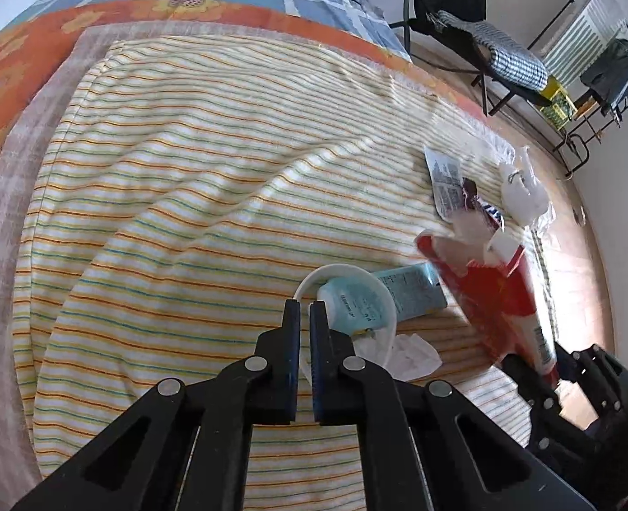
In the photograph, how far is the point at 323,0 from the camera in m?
0.431

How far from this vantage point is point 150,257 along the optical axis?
0.415 feet

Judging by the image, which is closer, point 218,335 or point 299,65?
point 218,335

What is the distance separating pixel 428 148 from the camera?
25.1cm

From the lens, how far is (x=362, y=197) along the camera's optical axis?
19.6 centimetres

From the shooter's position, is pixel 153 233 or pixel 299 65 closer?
pixel 153 233

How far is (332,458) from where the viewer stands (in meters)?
0.129

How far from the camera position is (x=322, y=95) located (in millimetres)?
222

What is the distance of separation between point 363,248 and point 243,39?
232 millimetres

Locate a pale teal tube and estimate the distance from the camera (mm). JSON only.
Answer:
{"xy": [410, 292], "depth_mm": 176}

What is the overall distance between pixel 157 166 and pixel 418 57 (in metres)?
1.651

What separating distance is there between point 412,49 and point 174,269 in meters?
1.752

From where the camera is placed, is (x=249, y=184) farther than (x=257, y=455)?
Yes

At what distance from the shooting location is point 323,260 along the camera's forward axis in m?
0.167

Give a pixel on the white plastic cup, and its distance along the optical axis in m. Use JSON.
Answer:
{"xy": [346, 309], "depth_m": 0.146}

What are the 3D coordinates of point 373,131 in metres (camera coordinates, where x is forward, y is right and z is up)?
(0.229, 0.054, 0.110)

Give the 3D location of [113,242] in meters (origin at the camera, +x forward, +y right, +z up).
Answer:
(0.119, -0.105, 0.005)

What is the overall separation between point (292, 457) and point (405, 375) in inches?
3.17

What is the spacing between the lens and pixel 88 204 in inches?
4.74
